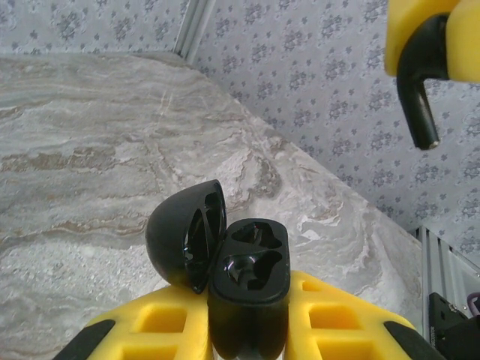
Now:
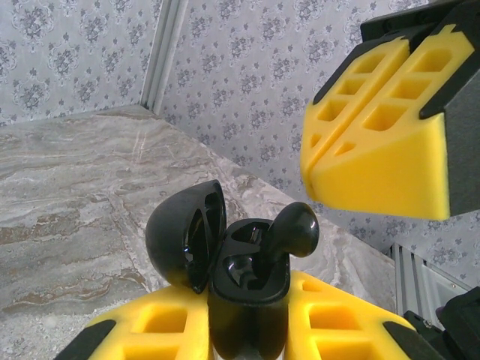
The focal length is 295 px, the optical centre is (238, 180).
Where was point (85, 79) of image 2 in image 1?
[122, 15]
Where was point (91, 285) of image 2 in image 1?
[127, 222]
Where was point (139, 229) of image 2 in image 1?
[173, 174]
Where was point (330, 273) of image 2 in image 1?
[359, 245]
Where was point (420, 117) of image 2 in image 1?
moved
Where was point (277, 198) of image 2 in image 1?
[309, 164]
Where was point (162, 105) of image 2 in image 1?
[196, 56]
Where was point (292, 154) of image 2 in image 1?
[329, 121]
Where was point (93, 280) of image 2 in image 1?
[128, 218]
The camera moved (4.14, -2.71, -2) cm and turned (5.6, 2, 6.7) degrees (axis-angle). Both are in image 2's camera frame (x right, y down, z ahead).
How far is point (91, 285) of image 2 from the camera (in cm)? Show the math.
In image 1: (127, 222)
Lens distortion: small
Corrected for the turn = (127, 222) rotated by (-5.6, -2, -6.7) degrees = (120, 267)
Parallax in x = 120 - 91 = 29 px
Pixels from centre = 120 - 238 = -118 px
Depth = (focal length * move right - pixels from centre * move ahead) / parallax = (295 * 4.14 - (-118) * (-2)) / 29 = (1221.3 - 236) / 29 = 985.3 / 29 = 34.0 cm
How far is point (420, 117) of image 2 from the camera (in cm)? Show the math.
In image 1: it moved, so can't triangulate
Depth: about 7.1 cm
